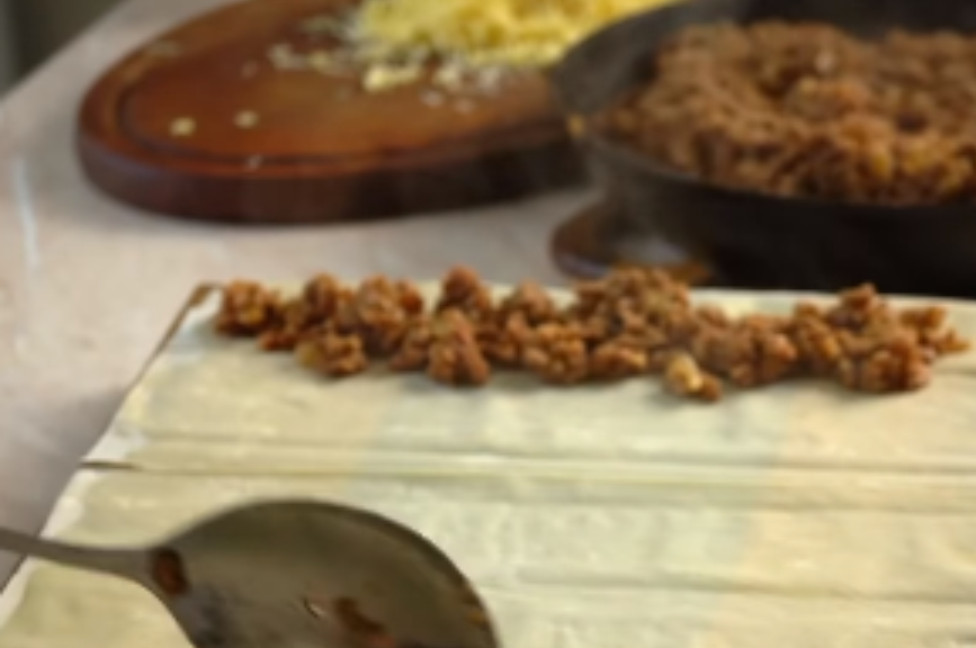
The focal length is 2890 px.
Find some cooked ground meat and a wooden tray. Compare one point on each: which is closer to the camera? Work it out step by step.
Cooked ground meat: at (589, 335), depth ≈ 117.8 cm
Wooden tray: at (336, 119), depth ≈ 142.1 cm
Compare the depths: 117.8 < 142.1
Closer to the camera: cooked ground meat
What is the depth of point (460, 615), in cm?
96.5
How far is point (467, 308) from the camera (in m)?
1.200
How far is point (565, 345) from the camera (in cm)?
116.5
